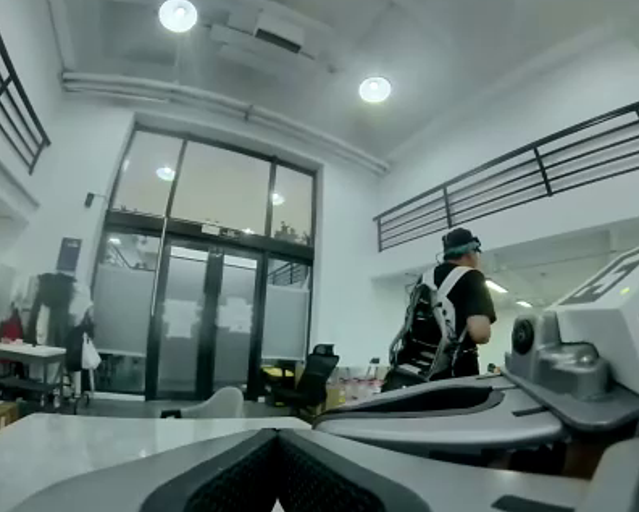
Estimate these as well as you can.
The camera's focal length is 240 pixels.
Query: Is the surface at column 62, row 338 or the surface at column 352, row 383 the nearer one?
Result: Depth-wise, of the surface at column 62, row 338 and the surface at column 352, row 383, the nearer is the surface at column 62, row 338.
Query: Which is further off, the surface at column 320, row 218 or the surface at column 73, row 394?
Result: Of the surface at column 320, row 218 and the surface at column 73, row 394, the camera is farther from the surface at column 320, row 218.
Query: Can you tell how far the surface at column 352, row 267 is from the camera?
Result: The camera is separated from the surface at column 352, row 267 by 443 centimetres.
